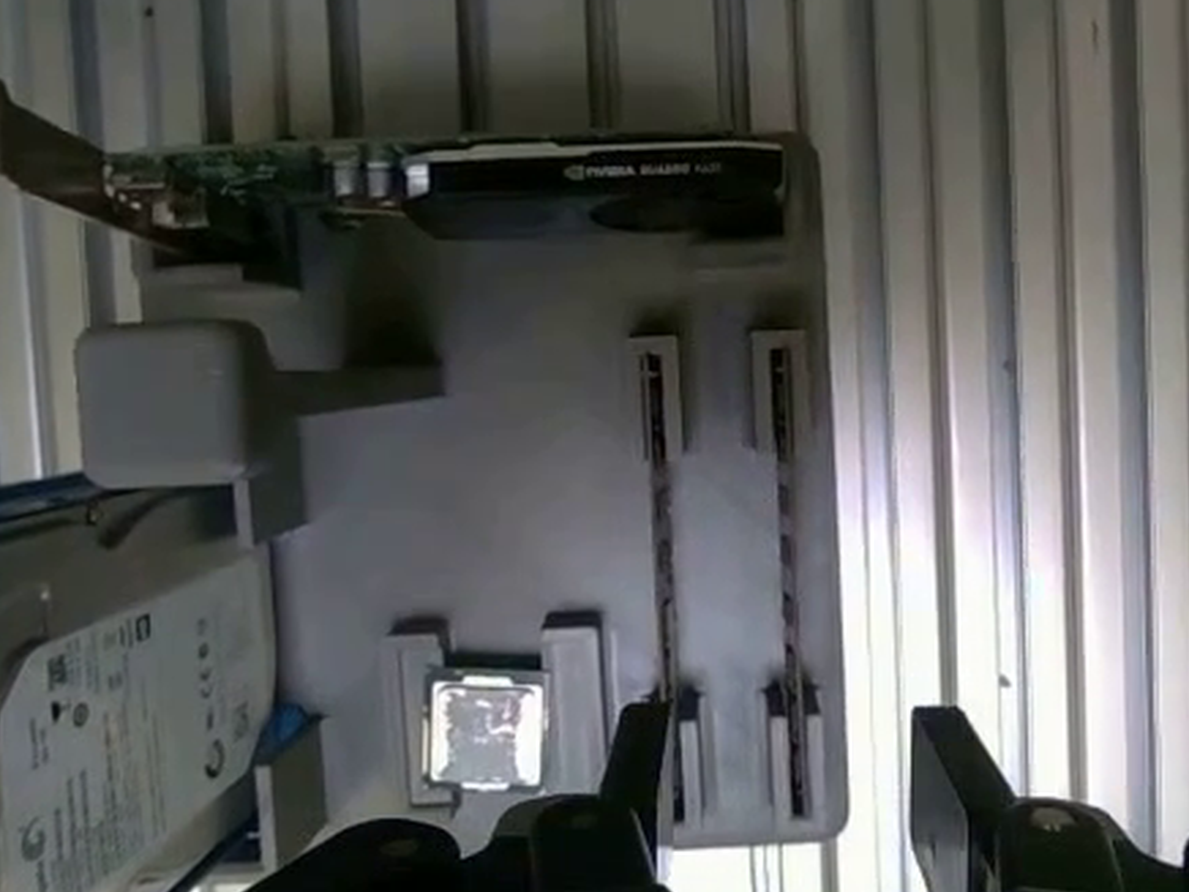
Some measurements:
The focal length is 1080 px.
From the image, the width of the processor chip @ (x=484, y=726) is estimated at 1.4 inches.
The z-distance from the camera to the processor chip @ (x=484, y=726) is 12.5 inches.
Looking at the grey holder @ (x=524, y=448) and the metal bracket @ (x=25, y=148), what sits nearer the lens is the metal bracket.
